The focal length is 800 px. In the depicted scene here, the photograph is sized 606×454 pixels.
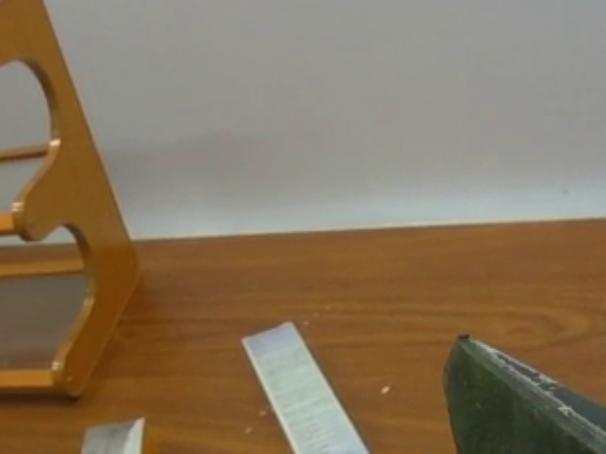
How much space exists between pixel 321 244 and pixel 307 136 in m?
0.107

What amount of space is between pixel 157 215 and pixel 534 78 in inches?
16.38

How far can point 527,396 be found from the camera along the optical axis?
0.114 metres

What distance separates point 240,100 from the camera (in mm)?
790

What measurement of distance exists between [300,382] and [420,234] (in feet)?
0.821

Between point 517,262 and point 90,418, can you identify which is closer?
point 90,418

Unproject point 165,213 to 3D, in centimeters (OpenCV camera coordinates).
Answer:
(-15.5, -1.5, 88.4)

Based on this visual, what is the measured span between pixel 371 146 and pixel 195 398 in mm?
305

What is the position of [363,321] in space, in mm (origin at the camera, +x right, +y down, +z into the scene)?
(50, 80, 683)

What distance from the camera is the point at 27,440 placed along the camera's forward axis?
631mm

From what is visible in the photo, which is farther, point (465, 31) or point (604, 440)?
point (465, 31)

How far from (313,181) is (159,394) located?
28.4 centimetres

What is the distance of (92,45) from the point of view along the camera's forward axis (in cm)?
78.9

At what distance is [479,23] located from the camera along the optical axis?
0.708 m

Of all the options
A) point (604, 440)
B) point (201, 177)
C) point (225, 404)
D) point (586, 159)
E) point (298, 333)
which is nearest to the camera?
point (604, 440)

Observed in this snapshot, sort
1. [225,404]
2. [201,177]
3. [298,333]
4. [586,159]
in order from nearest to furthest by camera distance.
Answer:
[225,404] < [298,333] < [586,159] < [201,177]

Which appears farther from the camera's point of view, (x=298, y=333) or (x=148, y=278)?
(x=148, y=278)

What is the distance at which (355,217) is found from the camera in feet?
2.743

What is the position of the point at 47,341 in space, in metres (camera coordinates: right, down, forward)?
(-0.237, 0.106, 0.717)

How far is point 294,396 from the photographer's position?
56.7cm

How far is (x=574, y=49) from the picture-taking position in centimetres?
70.5

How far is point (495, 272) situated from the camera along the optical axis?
0.705 metres

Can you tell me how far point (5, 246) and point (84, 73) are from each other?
212mm
